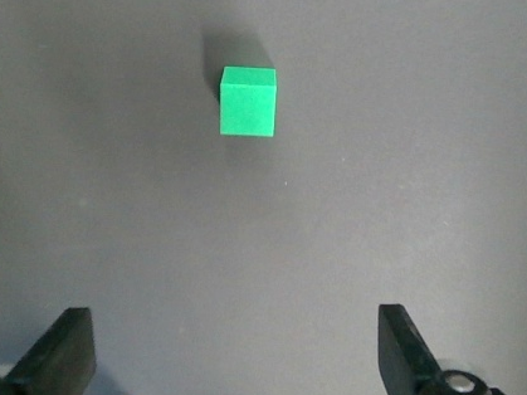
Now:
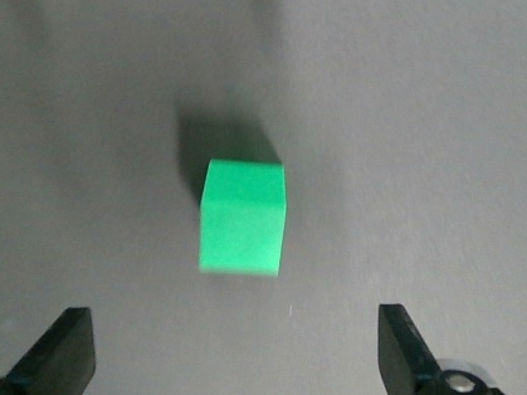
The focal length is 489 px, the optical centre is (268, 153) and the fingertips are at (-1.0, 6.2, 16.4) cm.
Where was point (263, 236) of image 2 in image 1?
[262, 110]
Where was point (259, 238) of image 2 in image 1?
[259, 111]
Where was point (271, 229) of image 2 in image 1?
[267, 104]
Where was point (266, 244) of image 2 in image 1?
[263, 116]
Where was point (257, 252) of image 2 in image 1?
[258, 120]
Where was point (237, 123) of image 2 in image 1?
[242, 38]
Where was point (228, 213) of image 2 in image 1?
[238, 92]
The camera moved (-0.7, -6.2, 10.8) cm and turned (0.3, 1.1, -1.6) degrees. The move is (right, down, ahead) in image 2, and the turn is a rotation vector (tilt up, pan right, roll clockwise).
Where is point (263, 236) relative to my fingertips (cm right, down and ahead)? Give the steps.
Same point in image 1: (262, 110)
Lens distortion: small
With the camera's turn undone = (262, 110) rotated by (-0.3, -1.1, 1.6) degrees = (254, 112)
Shift in y = 112 - 236 = -124 px
Pixels from centre = 112 - 153 = -41 px
Depth = (focal length · move down - pixels from centre · move ahead) / shift = (489 · (-6.2) - (-41) · 10.8) / (-124) = (-3031.8 - (-442.8)) / (-124) = -2589 / (-124) = 20.9 cm
Right of the camera = (x - centre x) · depth / focal length = (263 - 268) · 20.9 / 489 = -0.2 cm
Down from the camera = (y - centre y) · depth / focal length = (236 - 153) · 20.9 / 489 = 3.5 cm
Offset = (right, down, depth) - fingertips = (-0.2, 3.5, 20.9) - (-1.0, 6.2, 16.4) = (0.8, -2.7, 4.5) cm
Between the fingers? no
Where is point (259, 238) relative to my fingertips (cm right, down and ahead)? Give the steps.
Same point in image 1: (259, 111)
Lens distortion: small
With the camera's turn undone = (259, 111) rotated by (-0.3, -1.1, 1.6) degrees = (251, 113)
Shift in y = 113 - 238 = -125 px
Pixels from centre = 113 - 153 = -40 px
Depth = (focal length · move down - pixels from centre · move ahead) / shift = (489 · (-6.2) - (-40) · 10.8) / (-125) = (-3031.8 - (-432)) / (-125) = -2599.8 / (-125) = 20.8 cm
Right of the camera = (x - centre x) · depth / focal length = (259 - 268) · 20.8 / 489 = -0.4 cm
Down from the camera = (y - centre y) · depth / focal length = (238 - 153) · 20.8 / 489 = 3.6 cm
Offset = (right, down, depth) - fingertips = (-0.4, 3.6, 20.8) - (-1.0, 6.2, 16.4) = (0.6, -2.6, 4.4) cm
Between the fingers? no
